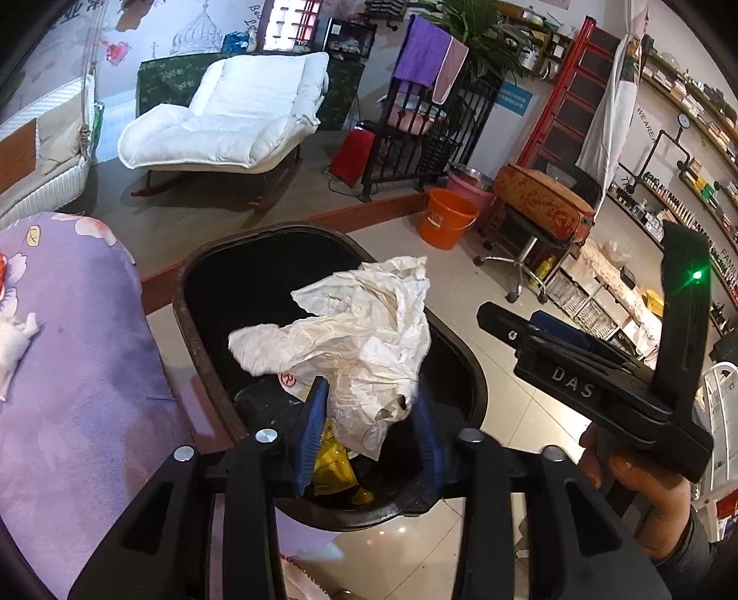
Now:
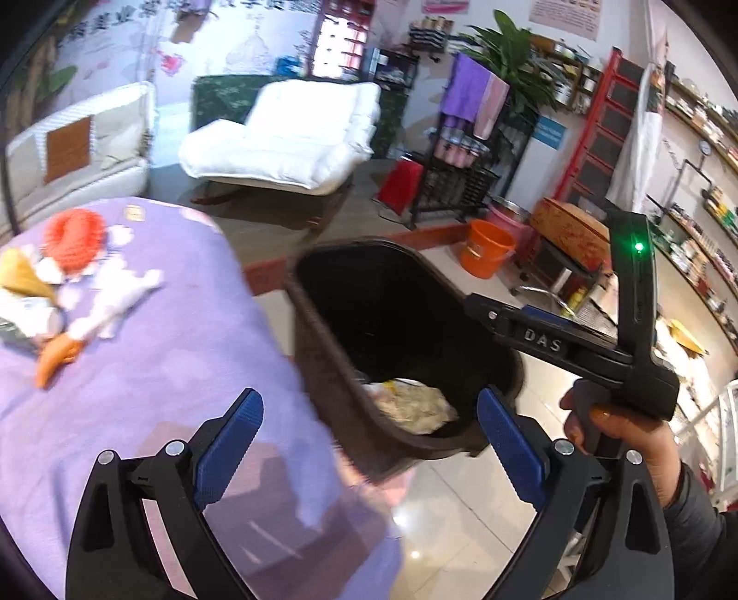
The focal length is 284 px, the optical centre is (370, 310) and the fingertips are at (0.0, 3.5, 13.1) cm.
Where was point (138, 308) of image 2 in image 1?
[24, 360]
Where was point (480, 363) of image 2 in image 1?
[430, 369]
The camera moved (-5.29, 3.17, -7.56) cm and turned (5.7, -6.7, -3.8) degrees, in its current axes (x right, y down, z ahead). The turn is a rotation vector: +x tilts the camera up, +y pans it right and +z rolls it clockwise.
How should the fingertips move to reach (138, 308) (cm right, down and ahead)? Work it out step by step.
Match in image 1: (24, 360)
Lens distortion: too large to triangulate
Depth by eye ≈ 18.0 cm
Right of the camera ≈ -19.6 cm
Down from the camera ≈ -0.2 cm
From the fingertips = (right, down, depth) − fingertips = (-19.6, -0.2, 18.0) − (0.0, 3.5, 13.1) = (-19.6, -3.7, 4.9) cm
Between the fingers? no
